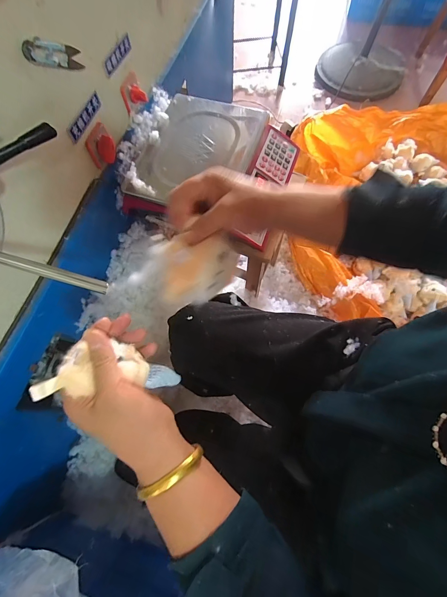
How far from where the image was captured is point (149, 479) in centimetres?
23.4

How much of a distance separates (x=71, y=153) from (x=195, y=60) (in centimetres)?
103.6

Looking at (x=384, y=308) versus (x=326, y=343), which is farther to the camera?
(x=384, y=308)

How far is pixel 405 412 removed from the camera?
0.634ft

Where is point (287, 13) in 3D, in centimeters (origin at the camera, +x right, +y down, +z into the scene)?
(27.3, -121.9, 126.5)

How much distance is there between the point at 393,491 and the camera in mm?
181

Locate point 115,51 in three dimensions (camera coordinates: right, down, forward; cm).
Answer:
(-19.7, -45.2, 54.0)

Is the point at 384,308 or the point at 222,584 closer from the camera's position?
the point at 222,584

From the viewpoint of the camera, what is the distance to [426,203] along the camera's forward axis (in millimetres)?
313

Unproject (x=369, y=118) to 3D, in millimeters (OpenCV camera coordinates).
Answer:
(600, -739, 1214)

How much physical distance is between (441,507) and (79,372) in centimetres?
25.1

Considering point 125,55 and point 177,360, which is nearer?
point 177,360

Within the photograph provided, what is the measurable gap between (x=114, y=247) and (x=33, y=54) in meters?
0.34

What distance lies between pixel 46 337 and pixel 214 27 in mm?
1238

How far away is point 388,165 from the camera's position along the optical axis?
121.8 cm

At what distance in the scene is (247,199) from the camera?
303mm

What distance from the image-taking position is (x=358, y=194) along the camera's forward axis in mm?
322

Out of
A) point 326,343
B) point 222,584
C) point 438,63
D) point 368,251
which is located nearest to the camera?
point 222,584

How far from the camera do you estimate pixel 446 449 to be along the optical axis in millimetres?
165

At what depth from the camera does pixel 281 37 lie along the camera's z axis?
1.36 m

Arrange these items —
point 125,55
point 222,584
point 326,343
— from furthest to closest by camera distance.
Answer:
point 125,55
point 326,343
point 222,584

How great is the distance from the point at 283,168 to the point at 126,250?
15.71 inches

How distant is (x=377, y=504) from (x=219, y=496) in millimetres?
132
